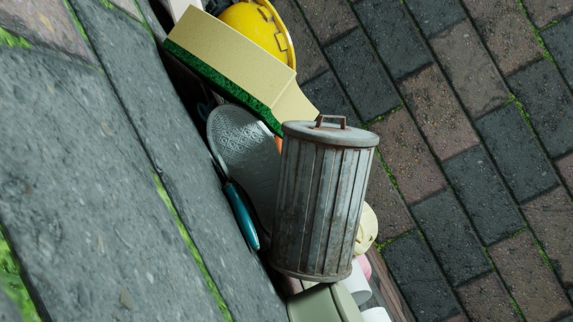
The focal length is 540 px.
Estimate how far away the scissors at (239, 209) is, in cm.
73.0
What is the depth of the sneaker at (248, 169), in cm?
81.6
